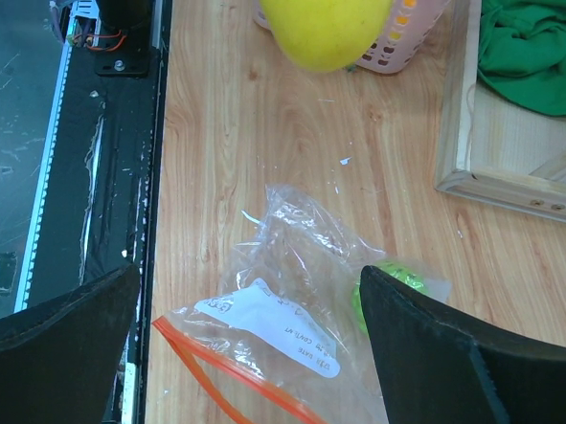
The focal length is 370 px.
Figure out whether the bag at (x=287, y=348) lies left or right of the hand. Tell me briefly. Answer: Right, I think.
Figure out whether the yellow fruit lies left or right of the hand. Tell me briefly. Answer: Right, I think.
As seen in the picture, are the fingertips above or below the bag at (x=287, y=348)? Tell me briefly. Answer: The fingertips appear above the bag at (x=287, y=348) in the picture.
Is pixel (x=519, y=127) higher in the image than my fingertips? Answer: Yes.
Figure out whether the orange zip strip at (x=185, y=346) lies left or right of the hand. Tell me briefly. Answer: Left, I think.
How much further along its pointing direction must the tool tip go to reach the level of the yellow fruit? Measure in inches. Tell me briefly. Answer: Roughly 3.2 inches.
